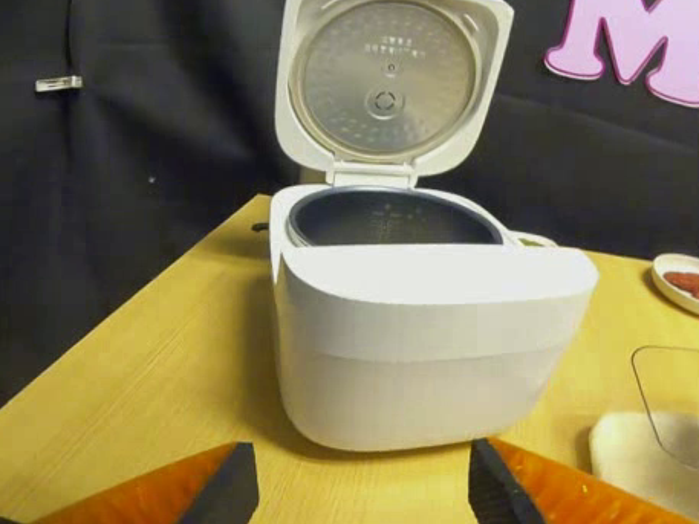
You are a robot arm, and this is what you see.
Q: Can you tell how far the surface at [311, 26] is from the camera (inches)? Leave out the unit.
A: 16.7
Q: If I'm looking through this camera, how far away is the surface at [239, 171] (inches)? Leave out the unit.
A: 35.9
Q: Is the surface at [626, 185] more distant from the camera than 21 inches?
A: yes
